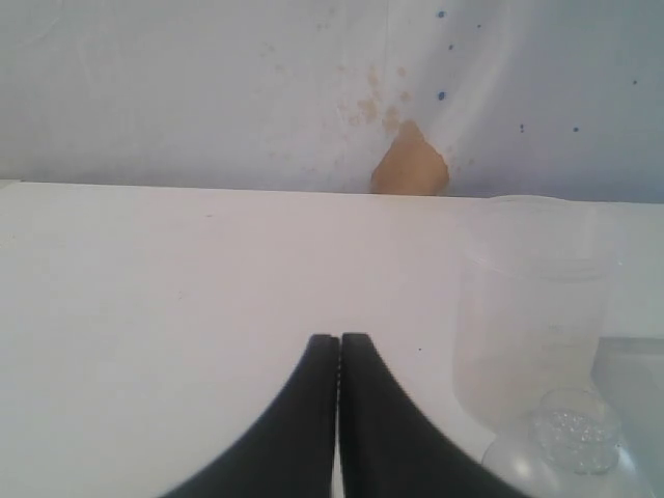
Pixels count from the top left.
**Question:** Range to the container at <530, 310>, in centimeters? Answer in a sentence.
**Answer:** Measured from the camera, the container at <530, 310> is 30 cm away.

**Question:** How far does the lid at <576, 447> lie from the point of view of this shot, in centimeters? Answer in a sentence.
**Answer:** Looking through the camera, the lid at <576, 447> is about 27 cm away.

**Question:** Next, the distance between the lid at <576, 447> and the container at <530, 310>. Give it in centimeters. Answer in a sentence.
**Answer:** distance from the lid at <576, 447> to the container at <530, 310> is roughly 7 cm

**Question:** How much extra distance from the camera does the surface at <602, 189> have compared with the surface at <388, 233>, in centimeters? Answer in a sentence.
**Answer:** Compared with the surface at <388, 233>, the surface at <602, 189> is farther from the lens by 10 cm.

